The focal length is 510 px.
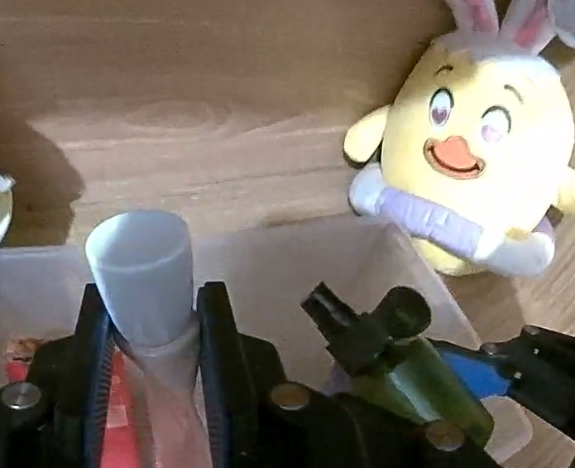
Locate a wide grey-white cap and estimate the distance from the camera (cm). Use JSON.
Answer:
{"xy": [150, 291], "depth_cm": 9.9}

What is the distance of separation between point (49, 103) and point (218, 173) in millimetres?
150

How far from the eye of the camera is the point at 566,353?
0.651 ft

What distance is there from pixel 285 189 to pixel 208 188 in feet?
0.221

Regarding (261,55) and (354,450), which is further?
(261,55)

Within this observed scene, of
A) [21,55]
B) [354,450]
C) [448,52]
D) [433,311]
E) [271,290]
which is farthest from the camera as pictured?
[448,52]

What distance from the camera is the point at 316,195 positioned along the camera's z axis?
43.0 centimetres

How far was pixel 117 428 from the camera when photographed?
213 millimetres

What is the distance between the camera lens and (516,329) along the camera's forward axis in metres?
0.404

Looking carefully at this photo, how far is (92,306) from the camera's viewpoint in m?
0.106

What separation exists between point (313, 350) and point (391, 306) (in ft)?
0.321

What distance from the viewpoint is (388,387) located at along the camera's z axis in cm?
18.3

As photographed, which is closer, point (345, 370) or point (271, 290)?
point (345, 370)

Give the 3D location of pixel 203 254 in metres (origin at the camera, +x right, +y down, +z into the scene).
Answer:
(-0.041, 0.010, 0.245)

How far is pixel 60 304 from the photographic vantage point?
22.9 centimetres

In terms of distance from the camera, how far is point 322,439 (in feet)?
0.250

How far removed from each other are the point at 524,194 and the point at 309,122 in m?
0.179

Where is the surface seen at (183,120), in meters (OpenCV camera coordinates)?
(-0.070, -0.078, 0.337)
